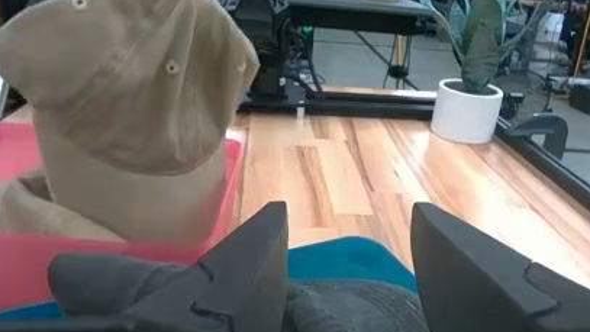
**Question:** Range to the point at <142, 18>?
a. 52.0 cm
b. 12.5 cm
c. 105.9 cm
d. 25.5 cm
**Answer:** d

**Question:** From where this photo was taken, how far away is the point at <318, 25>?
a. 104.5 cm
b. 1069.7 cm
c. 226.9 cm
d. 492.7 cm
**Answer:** a

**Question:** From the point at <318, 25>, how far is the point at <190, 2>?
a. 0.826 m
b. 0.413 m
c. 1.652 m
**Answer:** a

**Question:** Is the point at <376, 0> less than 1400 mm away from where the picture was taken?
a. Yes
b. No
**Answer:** a

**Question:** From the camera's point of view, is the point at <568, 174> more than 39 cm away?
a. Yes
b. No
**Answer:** a

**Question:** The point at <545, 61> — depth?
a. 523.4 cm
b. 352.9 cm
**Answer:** b

